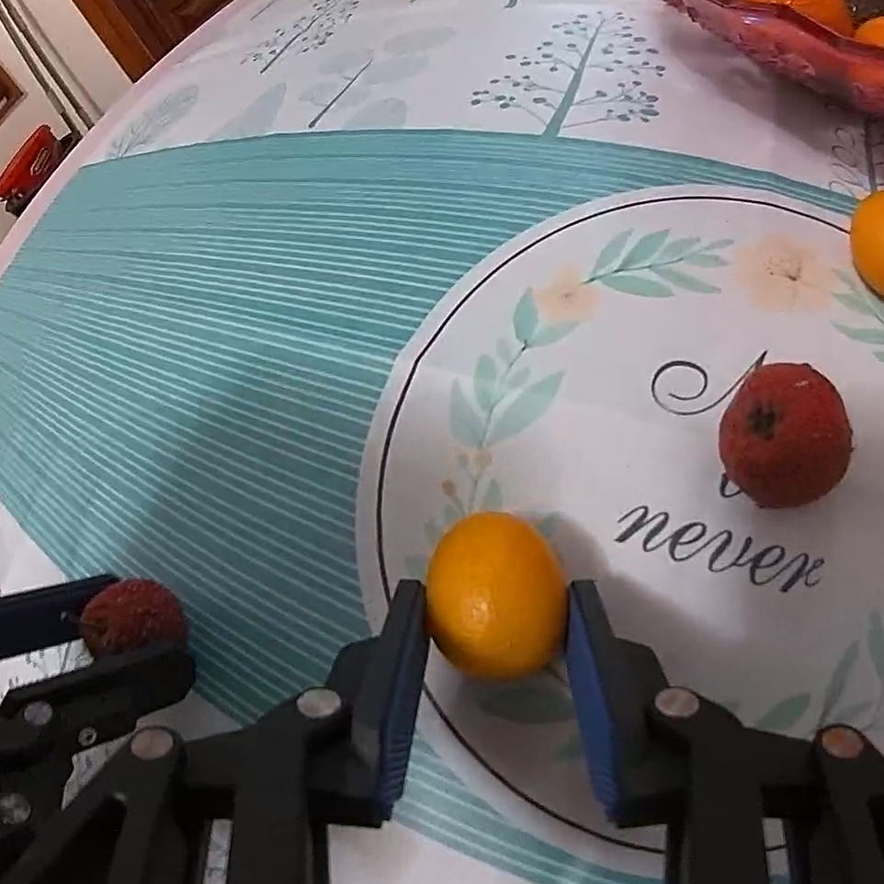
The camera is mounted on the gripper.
Q1. Where is the small red fruit near (x=786, y=441) vertically in the frame compared to the large orange near (x=494, y=582), up or down? Return JSON.
A1. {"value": "up"}

Q2. Across the image, toward the large orange near (x=494, y=582), which way does the small red fruit near (x=786, y=441) need to go? Left or right? Return JSON.
A2. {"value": "left"}

Q3. Quick check: is the large orange near (x=494, y=582) too wide for fingers that open to 5 centimeters? Return JSON.
A3. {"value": false}

